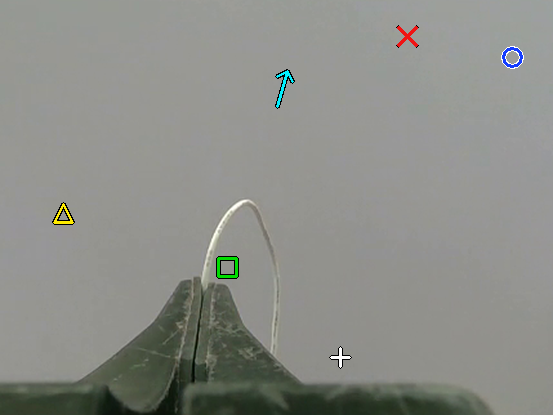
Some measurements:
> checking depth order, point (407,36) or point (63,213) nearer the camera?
point (63,213)
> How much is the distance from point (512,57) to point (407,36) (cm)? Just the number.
15.0
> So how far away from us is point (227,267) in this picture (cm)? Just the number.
62.6
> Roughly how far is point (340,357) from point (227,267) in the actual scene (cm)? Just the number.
19.4
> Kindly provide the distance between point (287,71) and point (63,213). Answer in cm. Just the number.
32.2
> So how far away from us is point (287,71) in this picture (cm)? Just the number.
63.9
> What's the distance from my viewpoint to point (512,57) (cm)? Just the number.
71.1
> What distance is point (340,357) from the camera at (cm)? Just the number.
66.4
